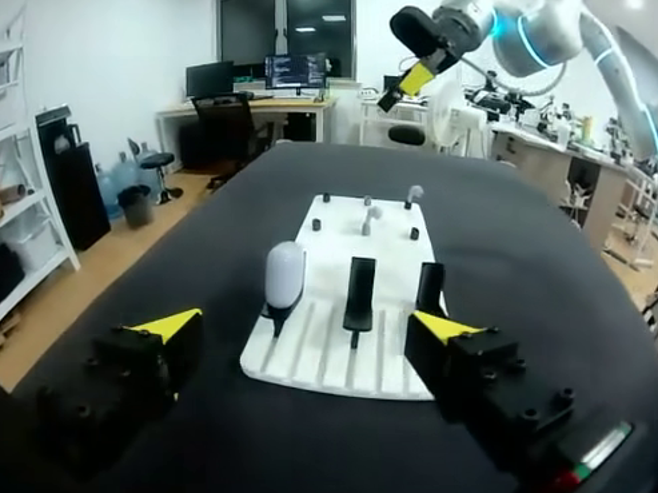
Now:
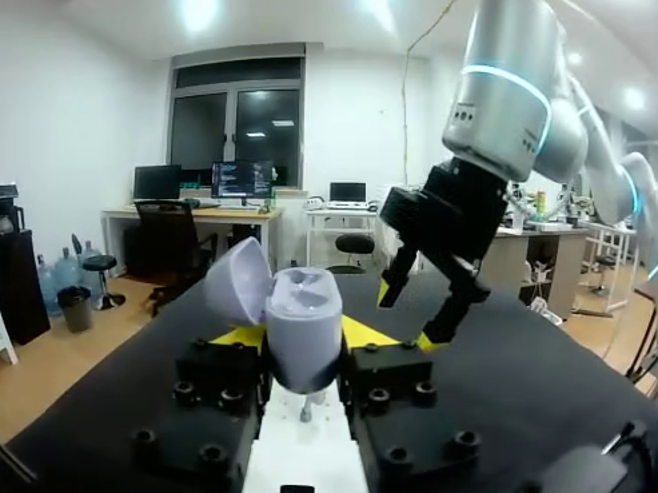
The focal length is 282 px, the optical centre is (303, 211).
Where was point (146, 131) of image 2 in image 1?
[193, 33]
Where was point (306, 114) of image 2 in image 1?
[358, 9]
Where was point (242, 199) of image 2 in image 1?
[296, 89]
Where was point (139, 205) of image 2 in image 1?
[193, 101]
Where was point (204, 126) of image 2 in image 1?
[254, 22]
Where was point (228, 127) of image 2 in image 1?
[279, 22]
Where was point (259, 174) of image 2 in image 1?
[313, 65]
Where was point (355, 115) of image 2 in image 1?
hidden
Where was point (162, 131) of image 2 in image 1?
[210, 31]
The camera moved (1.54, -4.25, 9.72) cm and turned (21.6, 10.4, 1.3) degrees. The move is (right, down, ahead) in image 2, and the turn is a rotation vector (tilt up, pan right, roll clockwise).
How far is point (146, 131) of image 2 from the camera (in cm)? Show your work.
Same point in image 1: (193, 33)
Lens distortion: too large to triangulate
Depth by eye ≈ 275.8 cm
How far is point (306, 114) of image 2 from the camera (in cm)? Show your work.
Same point in image 1: (358, 9)
Lens distortion: too large to triangulate
Depth by eye ≈ 277.1 cm
